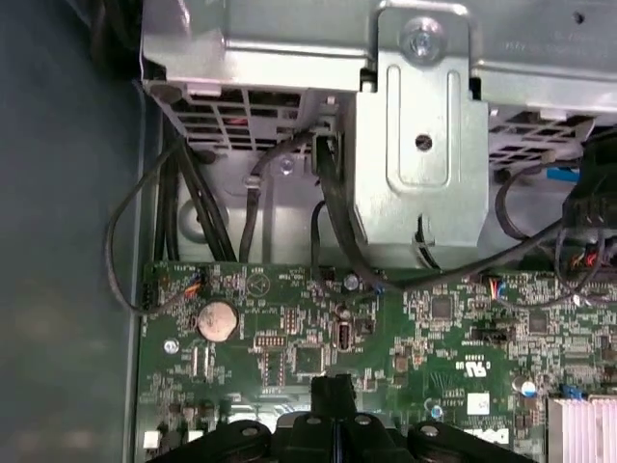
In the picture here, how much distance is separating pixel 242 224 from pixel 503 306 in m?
0.157

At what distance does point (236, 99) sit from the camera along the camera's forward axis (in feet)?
0.473

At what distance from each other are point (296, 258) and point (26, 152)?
14.0 centimetres

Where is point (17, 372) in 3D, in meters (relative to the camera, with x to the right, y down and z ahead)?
(-0.083, 0.039, 0.109)

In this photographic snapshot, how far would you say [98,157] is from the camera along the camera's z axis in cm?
15.3

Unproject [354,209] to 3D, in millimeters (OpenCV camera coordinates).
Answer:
(16, -9, 130)

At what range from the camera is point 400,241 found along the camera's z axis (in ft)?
0.426

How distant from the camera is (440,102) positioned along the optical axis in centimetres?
13.3

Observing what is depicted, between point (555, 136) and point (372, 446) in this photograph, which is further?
point (555, 136)

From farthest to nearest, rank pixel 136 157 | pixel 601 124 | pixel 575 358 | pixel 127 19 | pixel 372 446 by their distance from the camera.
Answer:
1. pixel 575 358
2. pixel 136 157
3. pixel 601 124
4. pixel 127 19
5. pixel 372 446

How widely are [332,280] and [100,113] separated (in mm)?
133

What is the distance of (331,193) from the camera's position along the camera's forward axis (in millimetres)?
139

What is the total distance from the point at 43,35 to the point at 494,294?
21.7cm

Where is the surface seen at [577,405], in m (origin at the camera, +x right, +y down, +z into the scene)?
(0.149, 0.094, 0.208)

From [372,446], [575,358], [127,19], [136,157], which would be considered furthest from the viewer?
[575,358]

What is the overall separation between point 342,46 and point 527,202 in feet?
0.555

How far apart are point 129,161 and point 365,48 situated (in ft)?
0.394

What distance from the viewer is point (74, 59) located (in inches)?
5.18

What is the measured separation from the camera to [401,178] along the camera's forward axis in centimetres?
13.1

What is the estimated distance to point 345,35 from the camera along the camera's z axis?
0.132m

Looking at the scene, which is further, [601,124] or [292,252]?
[292,252]

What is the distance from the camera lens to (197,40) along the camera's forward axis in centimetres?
12.8

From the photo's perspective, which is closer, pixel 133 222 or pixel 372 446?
pixel 372 446
